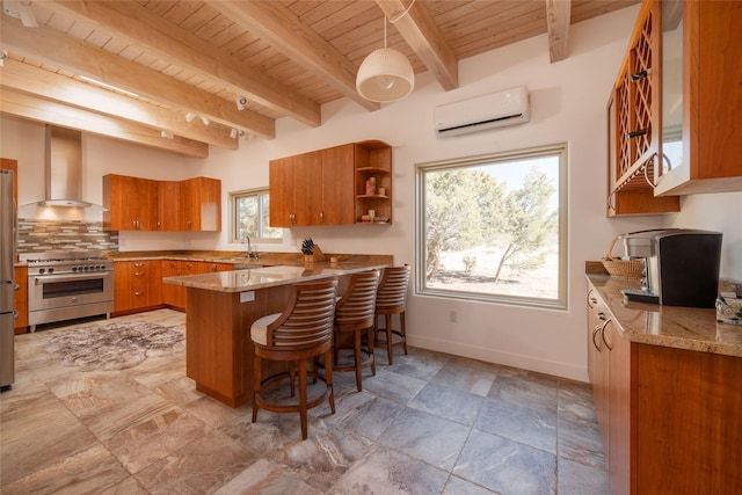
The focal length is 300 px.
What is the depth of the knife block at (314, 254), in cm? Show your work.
Edges: (303, 254), (325, 254)
True size ~ 29.6 cm
Size in pixels = 325 - 303 = 22 px
Distance = focal length * true size / size in pixels = 300 * 29.6 / 22 = 403.6 cm
